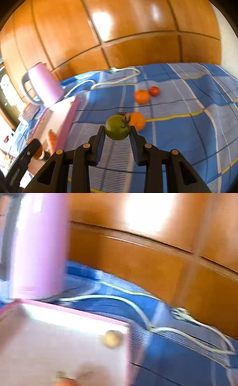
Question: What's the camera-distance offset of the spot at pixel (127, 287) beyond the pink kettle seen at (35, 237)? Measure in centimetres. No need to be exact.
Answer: 20 cm more distance.

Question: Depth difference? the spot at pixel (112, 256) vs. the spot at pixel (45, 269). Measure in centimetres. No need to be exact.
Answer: Just about 18 cm.

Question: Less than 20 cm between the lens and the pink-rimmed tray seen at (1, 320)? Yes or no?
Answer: No.

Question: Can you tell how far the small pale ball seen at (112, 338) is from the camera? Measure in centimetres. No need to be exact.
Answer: Its depth is about 30 cm.

